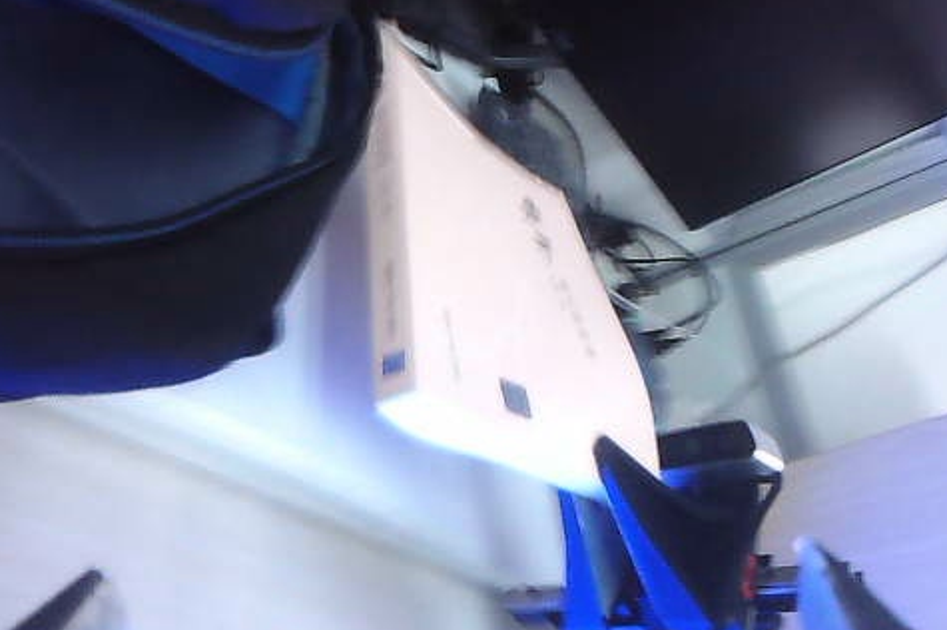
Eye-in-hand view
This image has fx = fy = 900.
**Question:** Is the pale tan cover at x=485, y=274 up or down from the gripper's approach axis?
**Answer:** down

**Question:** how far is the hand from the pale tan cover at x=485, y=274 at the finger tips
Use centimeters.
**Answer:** 29.5 cm

